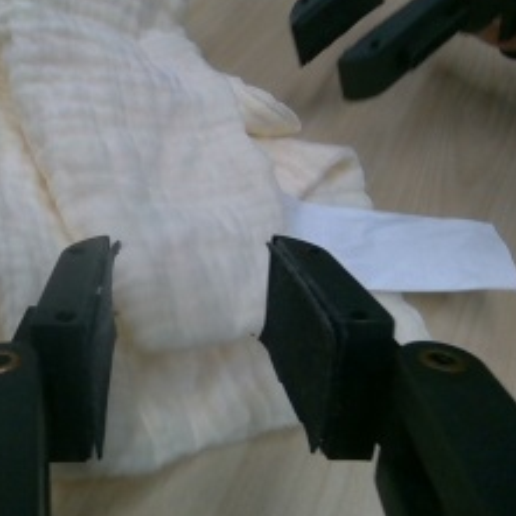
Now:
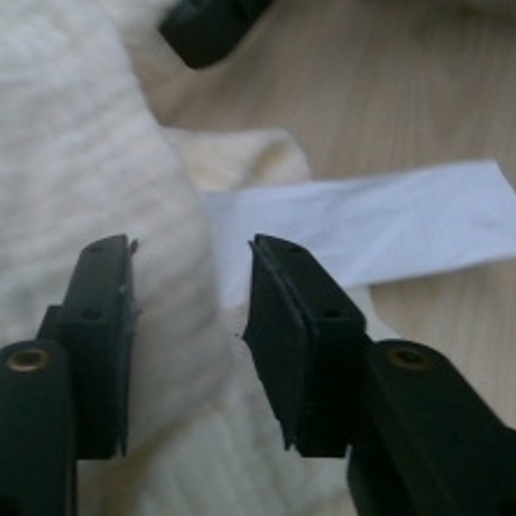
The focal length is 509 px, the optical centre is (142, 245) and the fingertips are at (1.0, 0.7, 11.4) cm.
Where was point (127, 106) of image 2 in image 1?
[232, 126]
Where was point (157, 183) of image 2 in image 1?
[254, 172]
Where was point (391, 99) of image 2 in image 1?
[424, 154]
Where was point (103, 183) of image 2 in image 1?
[216, 166]
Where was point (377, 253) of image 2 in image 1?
[401, 269]
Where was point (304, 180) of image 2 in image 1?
[358, 196]
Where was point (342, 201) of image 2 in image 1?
[378, 227]
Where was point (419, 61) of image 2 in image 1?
[450, 128]
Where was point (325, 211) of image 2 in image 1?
[365, 231]
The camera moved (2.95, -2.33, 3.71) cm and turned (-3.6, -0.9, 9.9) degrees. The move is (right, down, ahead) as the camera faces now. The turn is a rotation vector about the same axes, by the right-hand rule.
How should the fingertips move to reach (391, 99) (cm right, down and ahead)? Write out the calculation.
Same point in image 1: (424, 154)
Lens distortion: small
Without the rotation = (424, 154) rotated by (3.6, 0.9, -9.9) degrees = (416, 70)
Shift in y = 70 - 99 = -29 px
Pixels from centre = 70 - 245 = -175 px
Depth = (focal length * move down - pixels from centre * move ahead) / shift = (509 * (-2.33) - (-175) * 3.71) / (-29) = (-1185.97 - (-649.25)) / (-29) = -536.72 / (-29) = 18.5 cm
Right of the camera = (x - centre x) * depth / focal length = (391 - 142) * 18.5 / 509 = 9.1 cm
Down from the camera = (y - centre y) * depth / focal length = (99 - 245) * 18.5 / 509 = -5.3 cm
From the fingertips = (right, down, depth) - fingertips = (9.1, -5.3, 18.5) - (1.0, 0.7, 11.4) = (8.1, -6.0, 7.1) cm
Would the fingertips close on that exact spot? no
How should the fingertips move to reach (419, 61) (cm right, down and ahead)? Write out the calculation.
Same point in image 1: (450, 128)
Lens distortion: small
Without the rotation = (450, 128) rotated by (3.6, 0.9, -9.9) degrees = (439, 39)
Shift in y = 39 - 61 = -22 px
Pixels from centre = 39 - 245 = -206 px
Depth = (focal length * move down - pixels from centre * move ahead) / shift = (509 * (-2.33) - (-206) * 3.71) / (-22) = (-1185.97 - (-764.26)) / (-22) = -421.71 / (-22) = 19.2 cm
Right of the camera = (x - centre x) * depth / focal length = (419 - 142) * 19.2 / 509 = 10.4 cm
Down from the camera = (y - centre y) * depth / focal length = (61 - 245) * 19.2 / 509 = -6.9 cm
From the fingertips = (right, down, depth) - fingertips = (10.4, -6.9, 19.2) - (1.0, 0.7, 11.4) = (9.4, -7.6, 7.8) cm
Would the fingertips close on that exact spot? no
